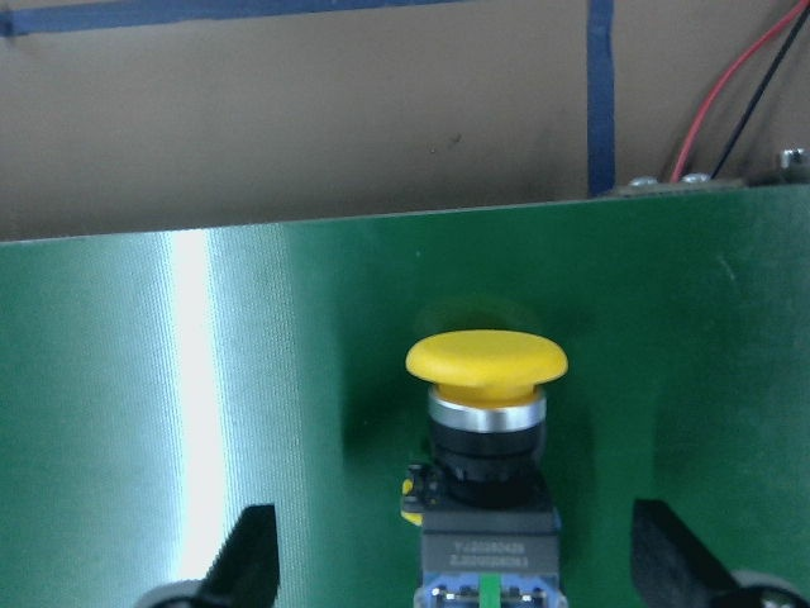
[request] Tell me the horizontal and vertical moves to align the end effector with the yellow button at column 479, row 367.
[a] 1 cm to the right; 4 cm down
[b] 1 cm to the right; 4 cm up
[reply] b
